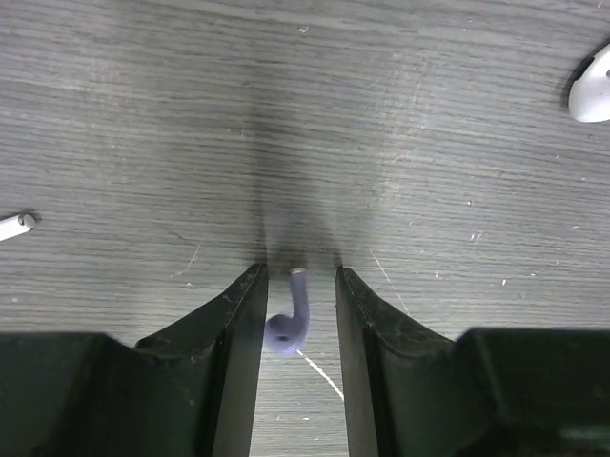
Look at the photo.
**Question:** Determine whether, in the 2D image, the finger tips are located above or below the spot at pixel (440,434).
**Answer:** Above

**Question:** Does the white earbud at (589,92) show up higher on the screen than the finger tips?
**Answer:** Yes

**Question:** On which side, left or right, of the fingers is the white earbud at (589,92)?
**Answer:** Right

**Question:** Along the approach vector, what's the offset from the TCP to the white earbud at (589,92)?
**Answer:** About 2.7 cm

